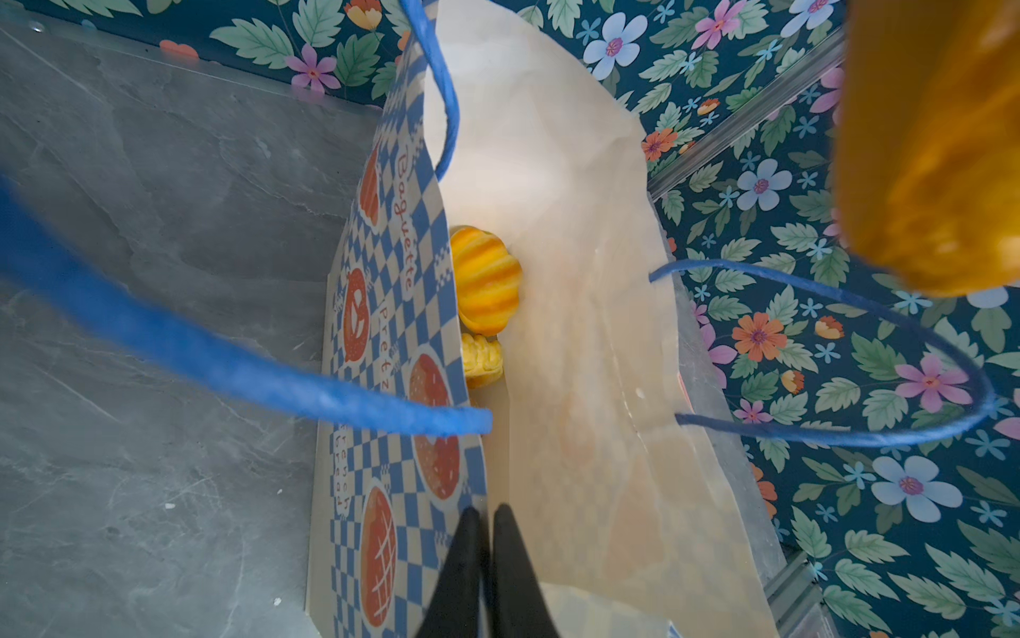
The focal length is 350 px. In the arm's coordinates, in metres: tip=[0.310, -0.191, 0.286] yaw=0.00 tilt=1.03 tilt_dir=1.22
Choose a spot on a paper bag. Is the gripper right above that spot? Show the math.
Paper bag: at (568, 134)
Spot straight below the gripper: (488, 526)
Offset right in the image ≈ 0.072 m
Offset up in the image ≈ 0.212 m
Image right, in the arm's axes = (cos(yaw), sin(yaw)) = (cos(0.00), sin(0.00)) = (1.000, 0.000)
Image up, in the arm's axes = (-sin(yaw), cos(yaw)) = (0.000, 1.000)
Move = offset right × image right + offset up × image up = 0.072 × (1.000, 0.000) + 0.212 × (0.000, 1.000) = (0.072, 0.212) m
Goal = tip + move = (0.310, -0.191) + (0.072, 0.212) = (0.382, 0.021) m
Length of the move = √(0.072² + 0.212²) = 0.224 m
Lined up (within 0.02 m)? 0.224 ≥ 0.02, so no
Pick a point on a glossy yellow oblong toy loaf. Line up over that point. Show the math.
Glossy yellow oblong toy loaf: at (486, 269)
Spot straight below the gripper: (488, 526)
Offset right in the image ≈ 0.070 m
Offset up in the image ≈ 0.176 m
Image right, in the arm's axes = (cos(yaw), sin(yaw)) = (cos(0.00), sin(0.00)) = (1.000, 0.000)
Image up, in the arm's axes = (-sin(yaw), cos(yaw)) = (0.000, 1.000)
Move = offset right × image right + offset up × image up = 0.070 × (1.000, 0.000) + 0.176 × (0.000, 1.000) = (0.070, 0.176) m
Goal = tip + move = (0.310, -0.191) + (0.070, 0.176) = (0.380, -0.015) m
Length of the move = √(0.070² + 0.176²) = 0.189 m
Lined up before moving (within 0.02 m)? 0.189 ≥ 0.02, so no
